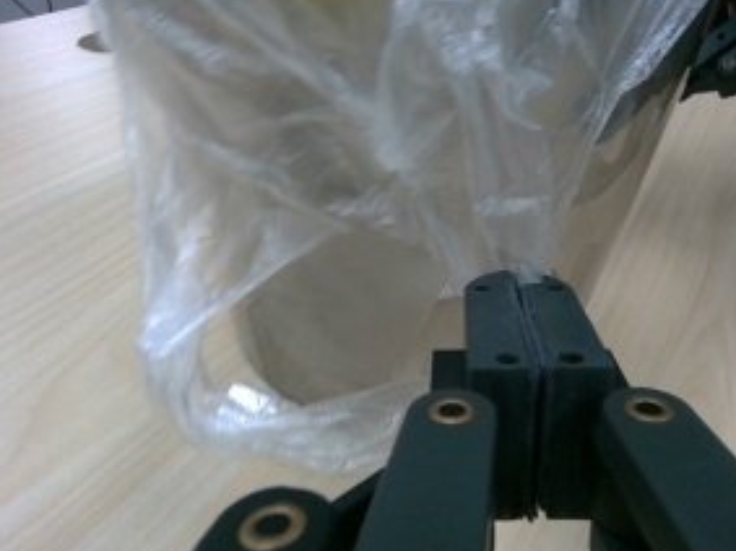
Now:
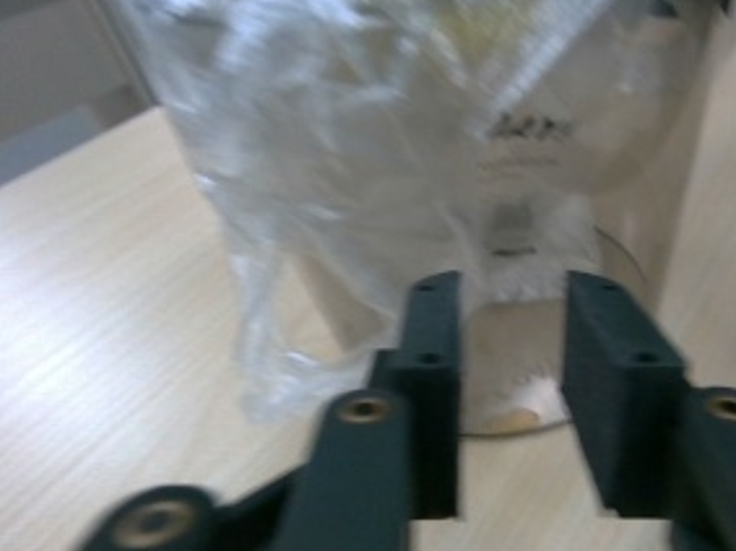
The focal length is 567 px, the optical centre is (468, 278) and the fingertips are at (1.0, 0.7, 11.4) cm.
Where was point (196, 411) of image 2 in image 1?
[29, 391]
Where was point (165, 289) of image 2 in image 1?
out of view
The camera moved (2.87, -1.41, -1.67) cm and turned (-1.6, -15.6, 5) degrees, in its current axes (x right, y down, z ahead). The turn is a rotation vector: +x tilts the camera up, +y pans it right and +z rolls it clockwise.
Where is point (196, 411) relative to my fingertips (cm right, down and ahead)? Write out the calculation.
Match in image 1: (29, 391)
Lens distortion: small
Without the rotation = (29, 391) rotated by (1.6, 15.6, -5) degrees = (247, 386)
Shift in x = 247 - 196 = 51 px
Pixels from centre = 247 - 468 = -221 px
Depth = (focal length * move right - pixels from centre * move ahead) / shift = (567 * 2.87 - (-221) * (-1.67)) / 51 = (1627.29 - 369.07) / 51 = 1258.22 / 51 = 24.7 cm
Right of the camera = (x - centre x) * depth / focal length = (196 - 468) * 24.7 / 567 = -11.8 cm
Down from the camera = (y - centre y) * depth / focal length = (411 - 278) * 24.7 / 567 = 5.8 cm
From the fingertips = (right, down, depth) - fingertips = (-11.8, 5.8, 24.7) - (1.0, 0.7, 11.4) = (-12.8, 5.1, 13.3) cm
Between the fingers? no
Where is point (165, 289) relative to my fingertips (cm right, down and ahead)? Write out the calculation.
Match in image 1: out of view, so can't triangulate
Estimated depth ≈ 30.6 cm
Right of the camera = (x - centre x) * depth / focal length = (165 - 468) * 30.6 / 567 = -16.4 cm
Down from the camera = (y - centre y) * depth / focal length = (289 - 278) * 30.6 / 567 = 0.6 cm
From the fingertips = (right, down, depth) - fingertips = (-16.4, 0.6, 30.6) - (1.0, 0.7, 11.4) = (-17.4, -0.1, 19.2) cm
Between the fingers? no
